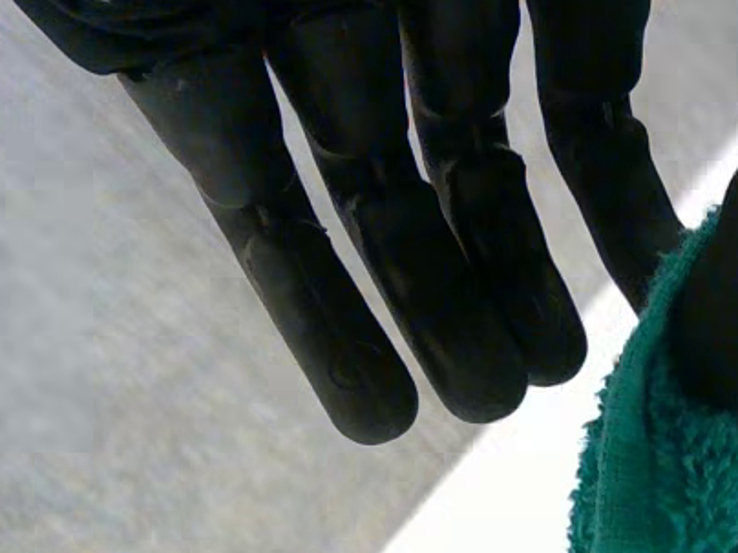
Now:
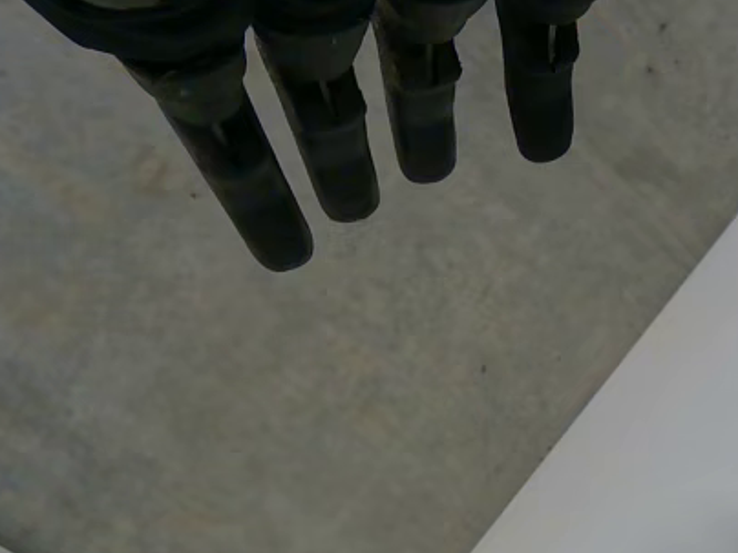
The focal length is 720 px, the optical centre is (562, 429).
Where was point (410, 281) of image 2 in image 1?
[160, 475]
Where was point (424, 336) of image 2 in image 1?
[172, 531]
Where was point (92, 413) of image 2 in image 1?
out of view
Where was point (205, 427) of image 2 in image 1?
out of view
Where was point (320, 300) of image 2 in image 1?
[52, 493]
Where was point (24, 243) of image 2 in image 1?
out of view
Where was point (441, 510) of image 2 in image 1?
out of view
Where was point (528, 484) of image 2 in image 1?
out of view
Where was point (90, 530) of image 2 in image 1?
out of view
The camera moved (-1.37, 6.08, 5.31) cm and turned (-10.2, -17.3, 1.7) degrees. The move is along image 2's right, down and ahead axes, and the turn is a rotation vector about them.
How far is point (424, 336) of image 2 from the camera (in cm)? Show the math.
Same point in image 1: (172, 531)
Lens distortion: small
Without the rotation = (172, 531) rotated by (10.2, 17.3, -1.7) degrees = (424, 405)
Disparity in y = 405 − 336 = 69 px
Pixels from centre = 405 − 429 = -24 px
Depth = (focal length × move down − pixels from centre × move ahead) / disparity = (720 × 6.08 − (-24) × 5.31) / 69 = (4377.6 − (-127.44)) / 69 = 4505.04 / 69 = 65.3 cm
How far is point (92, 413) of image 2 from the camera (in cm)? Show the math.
Same point in image 1: out of view, so can't triangulate
Estimated depth ≈ 58.4 cm
